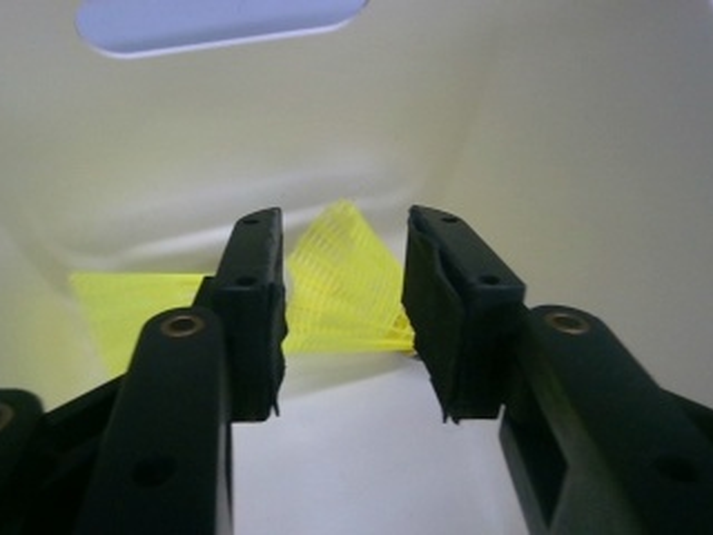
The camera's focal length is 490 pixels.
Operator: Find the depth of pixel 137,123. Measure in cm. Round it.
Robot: 16
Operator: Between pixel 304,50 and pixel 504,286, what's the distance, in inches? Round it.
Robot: 4
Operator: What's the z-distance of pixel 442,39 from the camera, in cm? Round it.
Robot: 16
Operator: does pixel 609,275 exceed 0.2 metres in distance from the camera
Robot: no
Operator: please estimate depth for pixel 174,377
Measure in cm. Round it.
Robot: 6
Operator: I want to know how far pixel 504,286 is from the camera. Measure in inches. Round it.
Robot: 3
